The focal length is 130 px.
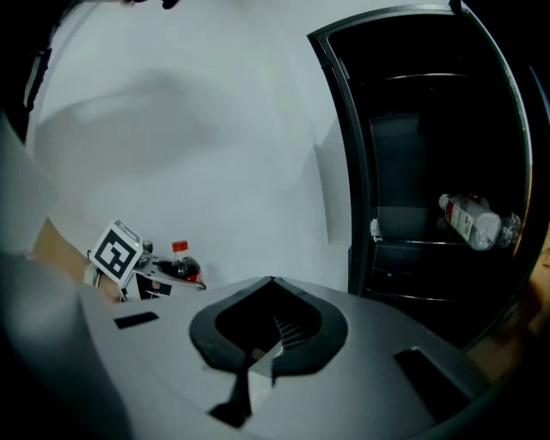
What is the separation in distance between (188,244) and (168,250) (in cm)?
5.6

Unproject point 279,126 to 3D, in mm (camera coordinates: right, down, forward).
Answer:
(25, -433, 558)

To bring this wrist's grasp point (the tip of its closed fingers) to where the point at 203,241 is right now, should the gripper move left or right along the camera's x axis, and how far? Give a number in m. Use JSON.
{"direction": "left", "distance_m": 0.204}

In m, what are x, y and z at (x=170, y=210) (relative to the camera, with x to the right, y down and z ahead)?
(-0.271, -0.012, 0.285)

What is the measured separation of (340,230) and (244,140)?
587 mm

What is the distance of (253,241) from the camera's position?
48.3 centimetres

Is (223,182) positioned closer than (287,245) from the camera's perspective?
Yes

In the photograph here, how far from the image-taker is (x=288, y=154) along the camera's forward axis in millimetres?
583

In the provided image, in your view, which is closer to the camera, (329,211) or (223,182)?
(223,182)

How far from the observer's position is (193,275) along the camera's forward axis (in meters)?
0.207

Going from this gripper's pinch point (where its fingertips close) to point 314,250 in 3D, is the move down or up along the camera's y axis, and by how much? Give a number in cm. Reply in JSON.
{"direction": "down", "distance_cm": 13.2}

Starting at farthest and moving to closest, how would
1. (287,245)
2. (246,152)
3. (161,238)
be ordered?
(287,245)
(246,152)
(161,238)

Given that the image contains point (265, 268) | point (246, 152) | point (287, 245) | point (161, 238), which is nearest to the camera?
point (161, 238)

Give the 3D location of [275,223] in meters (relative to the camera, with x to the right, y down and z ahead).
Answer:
(0.003, 0.032, 0.563)

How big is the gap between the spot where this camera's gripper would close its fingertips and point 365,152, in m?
0.245

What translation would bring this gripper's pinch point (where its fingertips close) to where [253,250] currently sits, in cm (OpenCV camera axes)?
(-7.3, 8.1, 37.7)

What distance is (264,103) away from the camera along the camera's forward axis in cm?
49.1

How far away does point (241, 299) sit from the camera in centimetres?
7.4

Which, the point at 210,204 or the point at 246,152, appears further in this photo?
the point at 246,152

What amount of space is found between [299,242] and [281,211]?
0.228 meters

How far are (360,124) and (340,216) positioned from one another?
465 mm

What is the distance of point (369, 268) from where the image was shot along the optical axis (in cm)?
24.1

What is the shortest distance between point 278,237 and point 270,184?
239 mm

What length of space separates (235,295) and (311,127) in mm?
624

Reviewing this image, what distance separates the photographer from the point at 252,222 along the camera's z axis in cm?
47.6

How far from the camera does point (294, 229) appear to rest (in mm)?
663

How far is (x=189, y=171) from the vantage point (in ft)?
1.031
